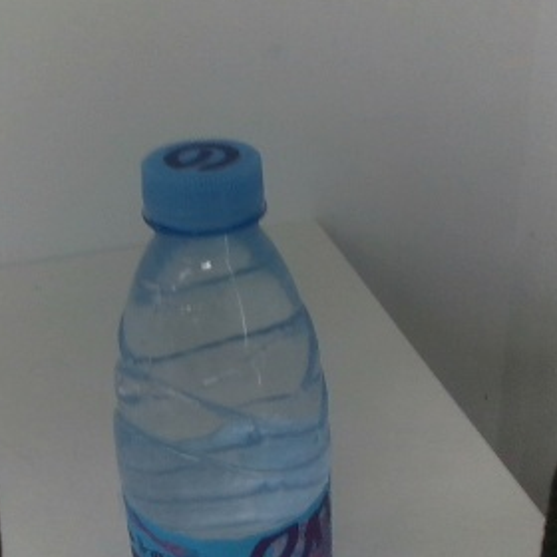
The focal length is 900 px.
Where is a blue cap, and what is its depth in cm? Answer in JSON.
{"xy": [203, 174], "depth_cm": 21.7}
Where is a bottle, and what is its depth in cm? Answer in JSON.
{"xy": [219, 418], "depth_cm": 24.1}
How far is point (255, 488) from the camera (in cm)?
24.9
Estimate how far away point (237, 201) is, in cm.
21.8
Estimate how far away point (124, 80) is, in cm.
51.2
